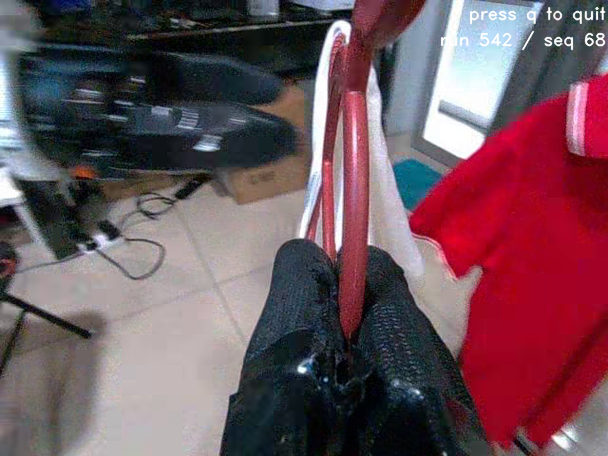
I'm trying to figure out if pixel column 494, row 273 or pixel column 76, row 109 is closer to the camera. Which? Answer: pixel column 76, row 109
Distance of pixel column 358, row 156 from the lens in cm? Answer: 6.9 cm
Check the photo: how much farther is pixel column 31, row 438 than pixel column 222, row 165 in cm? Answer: 68.5 cm
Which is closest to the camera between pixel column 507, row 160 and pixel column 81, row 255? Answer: pixel column 507, row 160
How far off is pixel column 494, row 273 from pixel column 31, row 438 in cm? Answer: 97.4 cm
